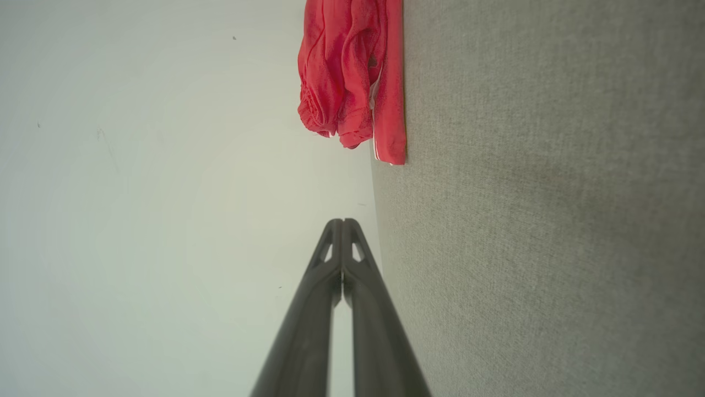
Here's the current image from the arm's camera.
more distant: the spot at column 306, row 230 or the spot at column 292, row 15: the spot at column 306, row 230
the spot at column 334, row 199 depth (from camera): 60.3 cm
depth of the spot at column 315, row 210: 59.6 cm
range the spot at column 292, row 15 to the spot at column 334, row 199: 34.9 cm
